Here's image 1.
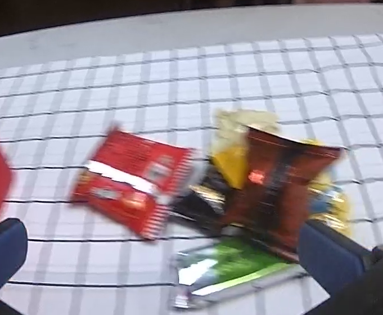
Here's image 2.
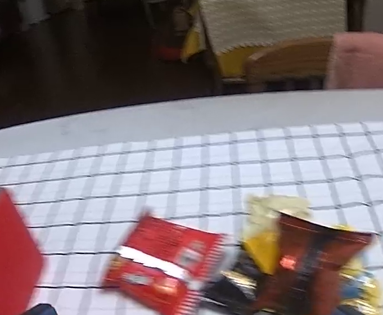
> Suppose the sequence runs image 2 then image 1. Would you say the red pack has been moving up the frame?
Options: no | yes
yes
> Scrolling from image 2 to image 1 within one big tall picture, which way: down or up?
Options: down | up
down
